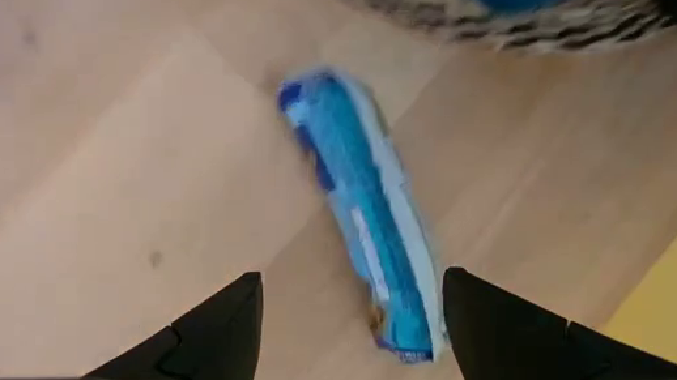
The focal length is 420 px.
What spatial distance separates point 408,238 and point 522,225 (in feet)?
0.24

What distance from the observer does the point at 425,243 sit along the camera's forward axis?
17.7cm

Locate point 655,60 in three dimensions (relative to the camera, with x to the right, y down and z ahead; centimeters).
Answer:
(16.1, -6.6, 22.8)

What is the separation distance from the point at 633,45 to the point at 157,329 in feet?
0.88

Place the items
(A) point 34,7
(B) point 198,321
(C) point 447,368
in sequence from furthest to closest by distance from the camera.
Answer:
(C) point 447,368 → (A) point 34,7 → (B) point 198,321

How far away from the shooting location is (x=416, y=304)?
0.569 ft

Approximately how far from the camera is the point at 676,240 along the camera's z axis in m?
0.23

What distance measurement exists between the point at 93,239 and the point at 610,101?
0.25m

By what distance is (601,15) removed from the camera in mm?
216

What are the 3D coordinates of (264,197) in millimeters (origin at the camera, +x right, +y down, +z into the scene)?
(-33, 4, 186)

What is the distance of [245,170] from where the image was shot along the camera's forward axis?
7.25 inches

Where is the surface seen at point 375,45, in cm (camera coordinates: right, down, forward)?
(1.6, -6.6, 19.7)

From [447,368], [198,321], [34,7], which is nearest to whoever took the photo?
[198,321]

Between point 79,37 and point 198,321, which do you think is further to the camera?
point 79,37

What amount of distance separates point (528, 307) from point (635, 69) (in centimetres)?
20.0

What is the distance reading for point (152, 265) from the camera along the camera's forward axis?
0.18 metres

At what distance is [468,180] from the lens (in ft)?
0.68

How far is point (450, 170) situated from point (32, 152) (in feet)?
0.60

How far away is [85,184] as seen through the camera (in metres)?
0.17

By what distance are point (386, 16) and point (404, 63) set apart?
2.3 cm

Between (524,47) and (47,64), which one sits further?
(524,47)

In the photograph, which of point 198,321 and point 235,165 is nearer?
point 198,321

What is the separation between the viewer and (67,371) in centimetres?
16.8
